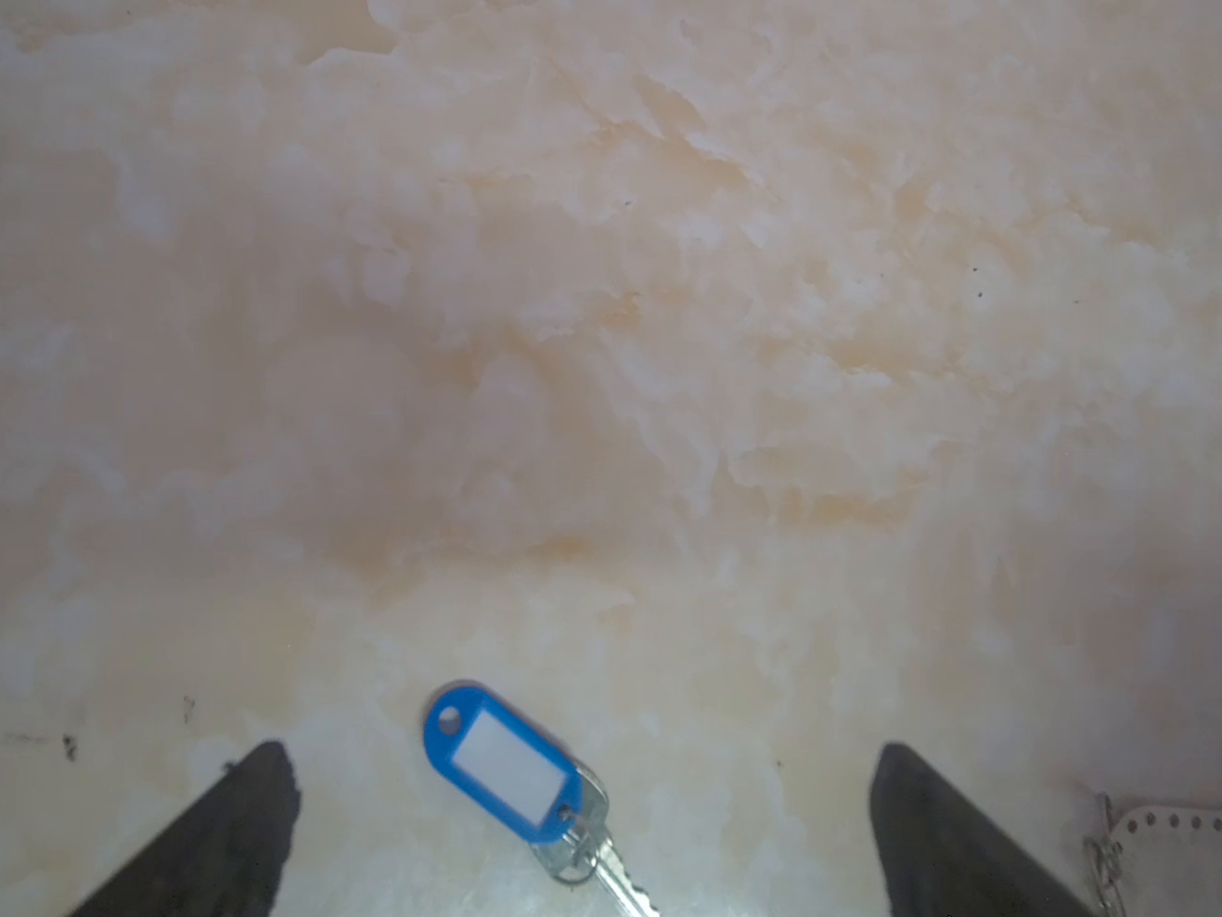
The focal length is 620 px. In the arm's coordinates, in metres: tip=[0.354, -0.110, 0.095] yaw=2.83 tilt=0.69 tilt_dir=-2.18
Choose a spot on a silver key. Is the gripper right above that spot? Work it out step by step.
Silver key: pixel (584, 858)
Where the gripper would land: (495, 673)
Error right in the picture ≈ 0.026 m
Error up in the picture ≈ -0.047 m
Picture right, in the arm's axes = (cos(yaw), sin(yaw)) = (cos(2.83), sin(2.83)) = (-0.952, 0.307)
Picture up, in the arm's axes = (-sin(yaw), cos(yaw)) = (-0.307, -0.952)
Move = error right × picture right + error up × picture up = 0.026 × (-0.952, 0.307) + (-0.047) × (-0.307, -0.952) = (-0.010, 0.053) m
Goal = tip + move = (0.354, -0.110) + (-0.010, 0.053) = (0.344, -0.057) m
Distance to move = √((-0.010)² + 0.053²) = 0.054 m
Lined up (within 0.02 m)? 0.054 ≥ 0.02, so no
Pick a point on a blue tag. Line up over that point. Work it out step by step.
Blue tag: pixel (491, 754)
Where the gripper would land: (495, 673)
Error right in the picture ≈ -0.001 m
Error up in the picture ≈ -0.019 m
Picture right, in the arm's axes = (cos(yaw), sin(yaw)) = (cos(2.83), sin(2.83)) = (-0.952, 0.307)
Picture up, in the arm's axes = (-sin(yaw), cos(yaw)) = (-0.307, -0.952)
Move = error right × picture right + error up × picture up = -0.001 × (-0.952, 0.307) + (-0.019) × (-0.307, -0.952) = (0.007, 0.018) m
Goal = tip + move = (0.354, -0.110) + (0.007, 0.018) = (0.361, -0.092) m
Distance to move = √(0.007² + 0.018²) = 0.019 m
Lined up before the move (within 0.02 m)? 0.019 < 0.02, so yes
